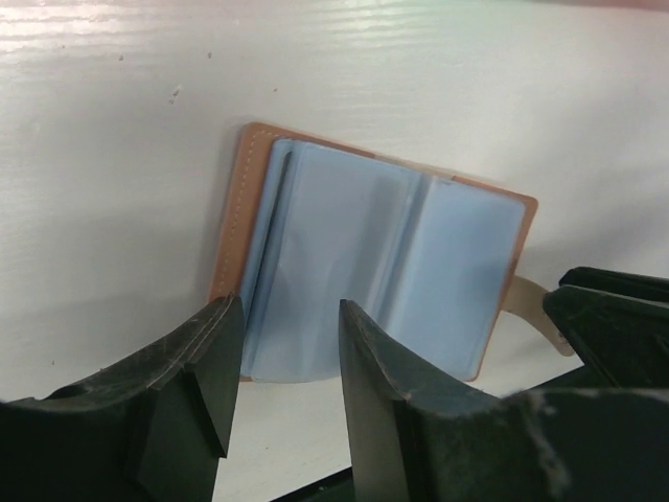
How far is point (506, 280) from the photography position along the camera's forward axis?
246mm

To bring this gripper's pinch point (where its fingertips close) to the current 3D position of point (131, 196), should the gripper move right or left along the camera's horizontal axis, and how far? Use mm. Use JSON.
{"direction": "left", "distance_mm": 54}

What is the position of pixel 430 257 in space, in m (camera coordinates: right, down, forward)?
(0.044, 0.003, 0.213)

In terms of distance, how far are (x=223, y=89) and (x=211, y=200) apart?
39mm

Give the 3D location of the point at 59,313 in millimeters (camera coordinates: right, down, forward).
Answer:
(-94, 21, 148)

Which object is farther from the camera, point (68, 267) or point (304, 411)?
point (304, 411)

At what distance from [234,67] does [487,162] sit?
5.16 inches

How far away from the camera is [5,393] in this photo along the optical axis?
14.7cm

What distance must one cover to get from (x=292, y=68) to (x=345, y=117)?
0.03 metres

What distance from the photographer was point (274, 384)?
0.20 meters

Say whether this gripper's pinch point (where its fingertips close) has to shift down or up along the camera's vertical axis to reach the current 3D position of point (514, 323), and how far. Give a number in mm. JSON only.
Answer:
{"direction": "down", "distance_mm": 25}

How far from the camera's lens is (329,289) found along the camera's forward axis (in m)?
0.19

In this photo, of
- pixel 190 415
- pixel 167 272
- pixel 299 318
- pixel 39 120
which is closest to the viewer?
pixel 190 415

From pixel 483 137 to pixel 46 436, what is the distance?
0.21 m

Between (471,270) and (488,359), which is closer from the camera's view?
(471,270)

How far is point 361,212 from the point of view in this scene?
18.8cm

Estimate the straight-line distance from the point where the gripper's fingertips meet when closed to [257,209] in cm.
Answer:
4.2

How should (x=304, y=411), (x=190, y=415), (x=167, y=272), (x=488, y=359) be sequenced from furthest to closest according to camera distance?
1. (x=488, y=359)
2. (x=304, y=411)
3. (x=167, y=272)
4. (x=190, y=415)

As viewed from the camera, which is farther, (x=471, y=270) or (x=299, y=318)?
(x=471, y=270)

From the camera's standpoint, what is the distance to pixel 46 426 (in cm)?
4.1

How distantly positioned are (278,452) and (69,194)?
0.15m

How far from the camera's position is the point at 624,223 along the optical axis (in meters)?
0.30

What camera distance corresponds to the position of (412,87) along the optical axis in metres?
0.19

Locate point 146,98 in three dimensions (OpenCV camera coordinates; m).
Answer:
(-0.061, -0.049, 0.143)

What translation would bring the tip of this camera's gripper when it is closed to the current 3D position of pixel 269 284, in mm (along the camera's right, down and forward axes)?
(-11, -5, 28)

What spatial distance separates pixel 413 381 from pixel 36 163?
127 mm

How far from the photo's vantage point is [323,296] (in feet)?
0.62
